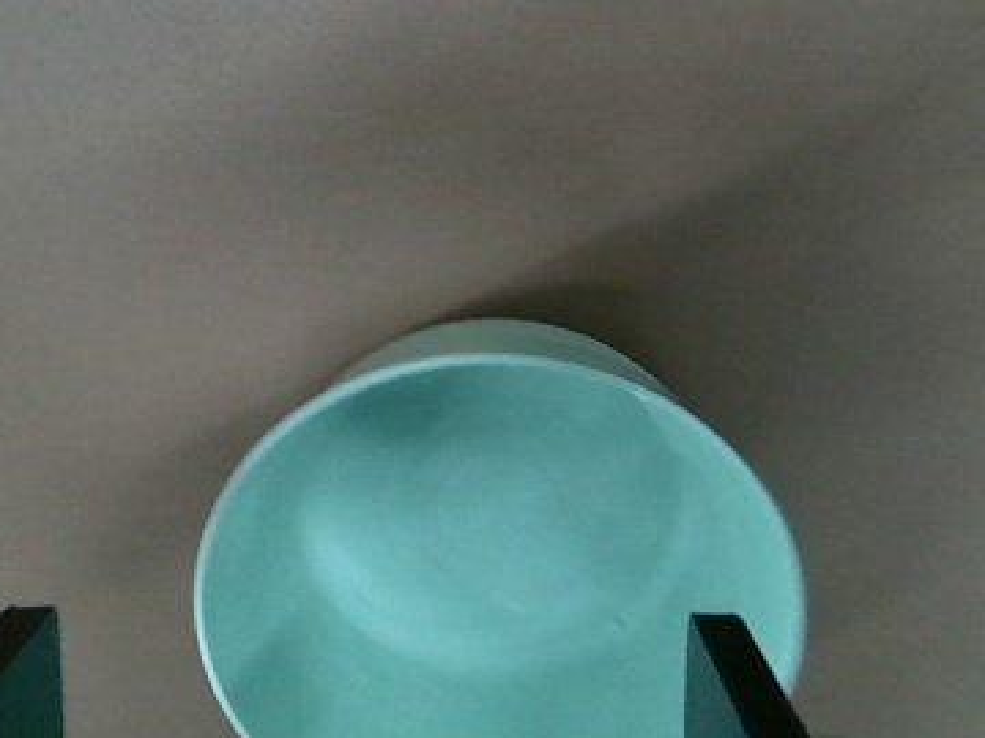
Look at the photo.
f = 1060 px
**How far laterally do the gripper fingers have to travel to be aligned with the sage-green bowl at (499, 591)?**
Right by 2.3 cm

**What is the forward (approach-axis) distance from the jaw tips to the sage-green bowl at (499, 591)?**
~9.5 cm

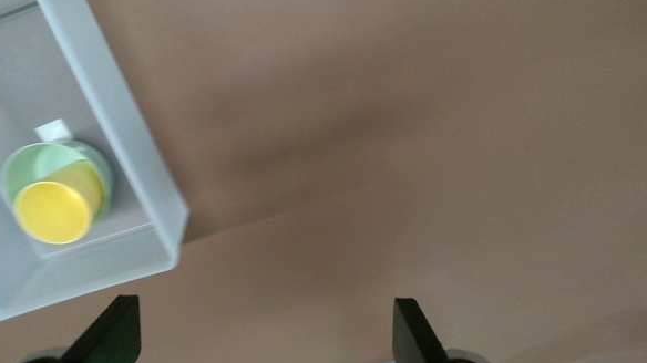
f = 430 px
**How far laterally do the gripper fingers have to travel to be aligned with the bin at (126, 116)?**
Left by 17.6 cm

**What is the forward (approach-axis) distance from the jaw tips to the cup at (54, 209)?**
~28.8 cm

